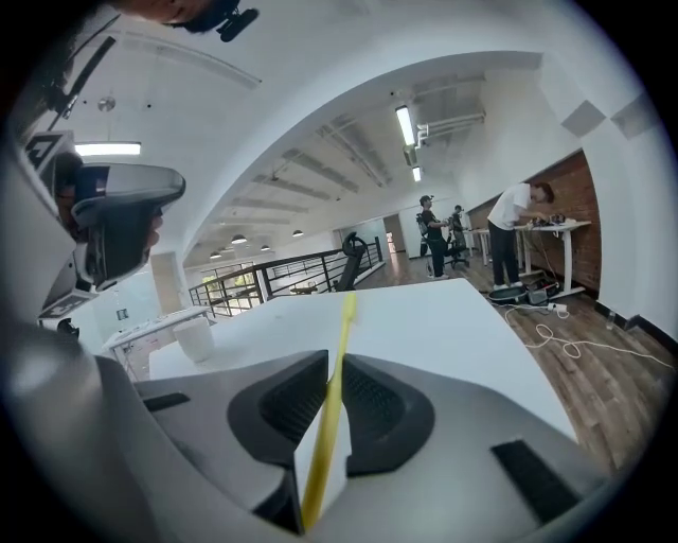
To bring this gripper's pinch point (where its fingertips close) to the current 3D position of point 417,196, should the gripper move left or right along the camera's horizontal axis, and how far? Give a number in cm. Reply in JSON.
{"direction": "right", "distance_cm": 261.9}

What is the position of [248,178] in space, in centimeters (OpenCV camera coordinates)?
(-114.9, -117.3, 170.7)

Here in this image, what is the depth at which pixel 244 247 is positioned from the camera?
5.535 metres

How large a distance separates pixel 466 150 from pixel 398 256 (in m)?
3.752

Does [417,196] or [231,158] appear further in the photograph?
[417,196]

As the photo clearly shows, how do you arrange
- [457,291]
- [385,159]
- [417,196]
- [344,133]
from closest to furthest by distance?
[457,291] → [344,133] → [385,159] → [417,196]

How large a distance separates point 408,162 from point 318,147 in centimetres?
217.5

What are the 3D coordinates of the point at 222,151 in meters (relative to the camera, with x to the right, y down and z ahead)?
(-1.731, -1.793, 1.736)

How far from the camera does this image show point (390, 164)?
4.345 m

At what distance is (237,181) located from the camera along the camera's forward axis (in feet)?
5.550

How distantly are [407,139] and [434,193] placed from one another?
8.999 ft

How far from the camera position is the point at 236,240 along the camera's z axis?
4625 millimetres

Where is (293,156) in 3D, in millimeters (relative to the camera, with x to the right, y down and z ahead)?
(-1017, -2602, 3103)

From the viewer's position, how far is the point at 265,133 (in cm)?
127.3

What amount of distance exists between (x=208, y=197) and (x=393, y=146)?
4.358 m

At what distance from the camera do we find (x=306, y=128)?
3.840 ft

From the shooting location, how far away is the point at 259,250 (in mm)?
5746

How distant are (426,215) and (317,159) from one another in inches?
120.37

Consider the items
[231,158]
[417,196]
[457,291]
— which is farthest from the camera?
[417,196]

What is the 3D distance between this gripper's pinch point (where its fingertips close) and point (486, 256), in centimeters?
425.6

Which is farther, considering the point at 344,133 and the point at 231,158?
the point at 344,133

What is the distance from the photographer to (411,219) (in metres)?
4.914

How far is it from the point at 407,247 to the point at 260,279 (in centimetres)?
472.6

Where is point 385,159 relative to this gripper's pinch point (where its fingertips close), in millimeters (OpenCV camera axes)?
(1358, -3300, 3903)

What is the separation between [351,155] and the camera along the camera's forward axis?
342.4 centimetres
